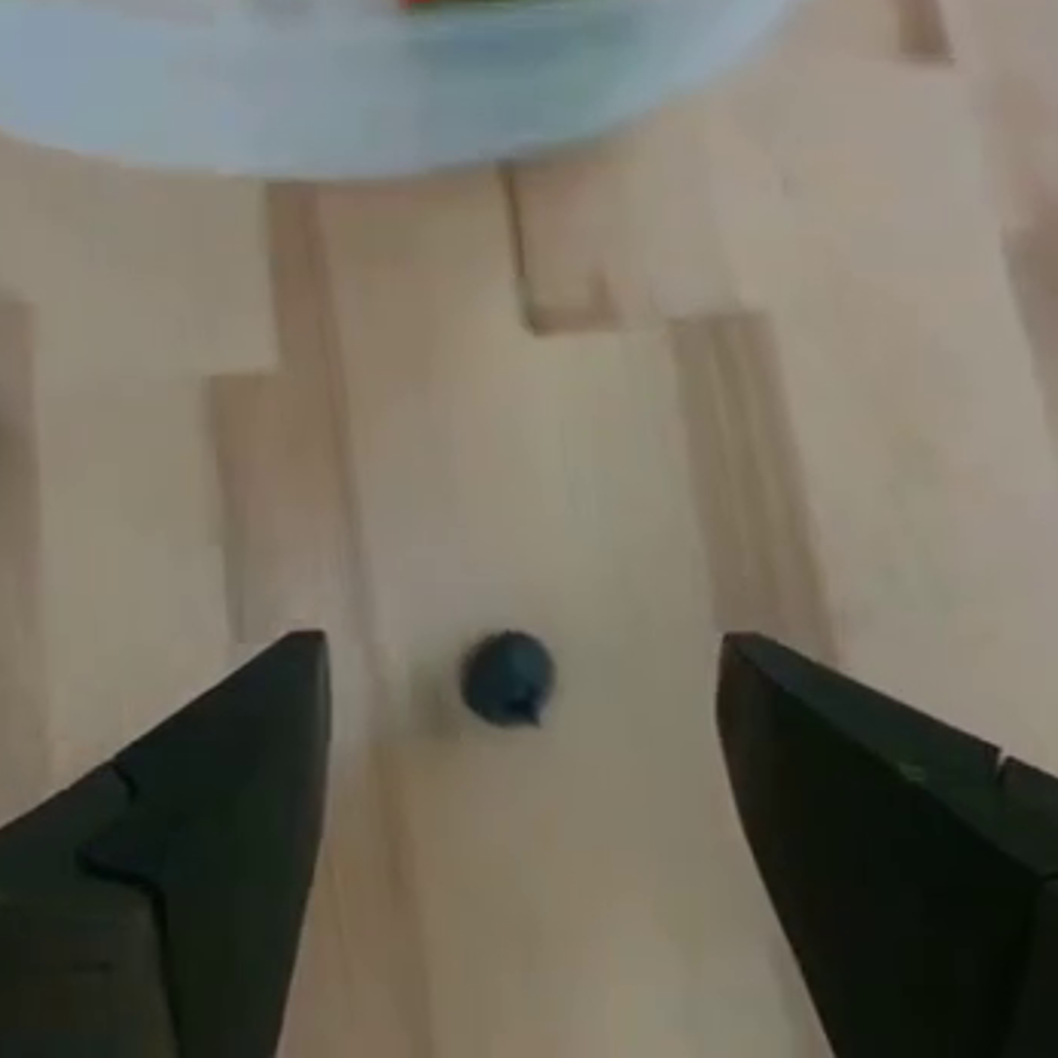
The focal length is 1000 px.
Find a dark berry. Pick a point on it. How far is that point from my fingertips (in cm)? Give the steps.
Where the fingertips would meet: at (550, 677), depth ≈ 10.9 cm
Dark berry: at (507, 678), depth ≈ 16.1 cm
Ahead = object depth - fingertip depth = 16.1 - 10.9 = 5.2 cm
Right of the fingertips ≈ -0.2 cm
Down from the fingertips ≈ 0.9 cm
Distance = sqrt(ahead^2 + right^2 + down^2) = sqrt(5.2^2 + (-0.2)^2 + 0.9^2) = 5.3 cm
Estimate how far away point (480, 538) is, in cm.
16.9
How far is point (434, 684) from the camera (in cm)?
16.5
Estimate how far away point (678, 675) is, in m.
0.165
